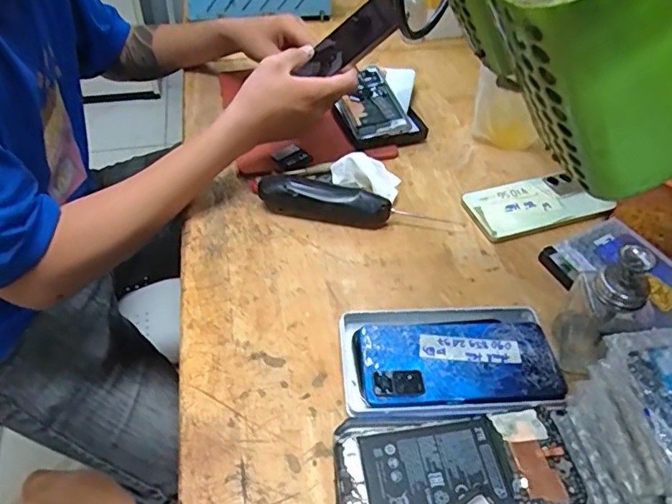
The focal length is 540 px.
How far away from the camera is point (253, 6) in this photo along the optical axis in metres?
0.88

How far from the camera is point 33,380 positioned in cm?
63.7

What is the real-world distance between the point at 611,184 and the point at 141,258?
76.7cm

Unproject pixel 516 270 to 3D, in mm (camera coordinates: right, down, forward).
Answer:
(182, 18, 546)

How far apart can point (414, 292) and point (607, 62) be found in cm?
35.8

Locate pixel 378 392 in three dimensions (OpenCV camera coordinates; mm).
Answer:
(34, 111, 428)

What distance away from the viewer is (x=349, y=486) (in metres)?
0.37

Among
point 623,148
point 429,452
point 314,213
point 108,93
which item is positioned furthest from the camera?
point 108,93

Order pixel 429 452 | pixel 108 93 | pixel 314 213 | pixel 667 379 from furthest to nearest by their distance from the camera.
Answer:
pixel 108 93 → pixel 314 213 → pixel 429 452 → pixel 667 379

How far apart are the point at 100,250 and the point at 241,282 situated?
146 mm

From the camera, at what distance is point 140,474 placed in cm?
67.1

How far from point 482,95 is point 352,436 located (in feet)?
1.51

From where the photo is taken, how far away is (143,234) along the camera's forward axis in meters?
0.56

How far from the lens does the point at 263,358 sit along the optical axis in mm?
467

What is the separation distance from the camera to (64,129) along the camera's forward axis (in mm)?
693

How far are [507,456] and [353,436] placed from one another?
0.355 feet

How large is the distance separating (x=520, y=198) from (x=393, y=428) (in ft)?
1.06

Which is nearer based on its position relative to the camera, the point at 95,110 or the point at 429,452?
the point at 429,452

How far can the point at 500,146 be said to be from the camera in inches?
26.66

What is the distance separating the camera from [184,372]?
454 millimetres

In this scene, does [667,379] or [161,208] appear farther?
[161,208]

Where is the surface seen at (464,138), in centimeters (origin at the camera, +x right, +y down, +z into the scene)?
(16.6, -14.6, 69.7)

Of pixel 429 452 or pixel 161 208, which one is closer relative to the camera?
pixel 429 452
